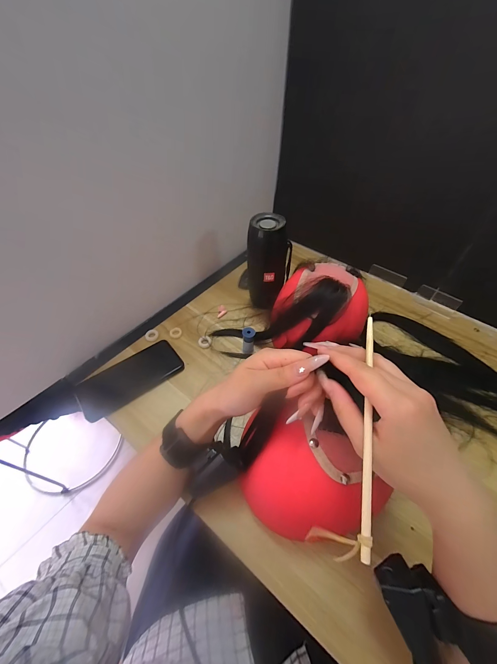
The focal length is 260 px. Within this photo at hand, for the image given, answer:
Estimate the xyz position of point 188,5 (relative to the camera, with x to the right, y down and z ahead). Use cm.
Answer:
(-8.7, -46.8, 37.4)

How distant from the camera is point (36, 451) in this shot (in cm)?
109.4

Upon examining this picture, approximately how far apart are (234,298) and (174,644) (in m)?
0.550

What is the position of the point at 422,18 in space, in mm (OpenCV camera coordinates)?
(285, -513, 427)

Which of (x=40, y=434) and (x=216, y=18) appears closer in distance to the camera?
(x=216, y=18)

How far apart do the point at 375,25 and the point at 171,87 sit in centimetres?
37.3

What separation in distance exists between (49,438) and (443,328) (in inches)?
58.25

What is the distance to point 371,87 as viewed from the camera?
496 millimetres

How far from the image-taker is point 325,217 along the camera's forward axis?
24.39 inches

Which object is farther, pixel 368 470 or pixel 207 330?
pixel 207 330

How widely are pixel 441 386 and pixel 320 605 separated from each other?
34.8cm

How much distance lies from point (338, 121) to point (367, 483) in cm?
65.0

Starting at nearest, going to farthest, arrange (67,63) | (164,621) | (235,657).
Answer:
(67,63) < (235,657) < (164,621)

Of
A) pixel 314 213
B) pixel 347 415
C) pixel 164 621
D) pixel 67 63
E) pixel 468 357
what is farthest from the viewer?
pixel 314 213

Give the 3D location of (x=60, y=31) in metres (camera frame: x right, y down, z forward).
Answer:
(-0.198, -0.316, 0.274)

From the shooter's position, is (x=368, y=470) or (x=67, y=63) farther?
(x=67, y=63)

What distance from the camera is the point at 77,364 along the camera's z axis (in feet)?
1.469

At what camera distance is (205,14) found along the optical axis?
39.2 centimetres

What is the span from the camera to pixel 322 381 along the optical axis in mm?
233

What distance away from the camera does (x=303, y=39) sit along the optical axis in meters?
0.470

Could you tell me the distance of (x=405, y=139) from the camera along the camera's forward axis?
51.4cm

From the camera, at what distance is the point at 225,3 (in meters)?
0.397

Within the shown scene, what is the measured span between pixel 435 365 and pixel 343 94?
0.545 metres
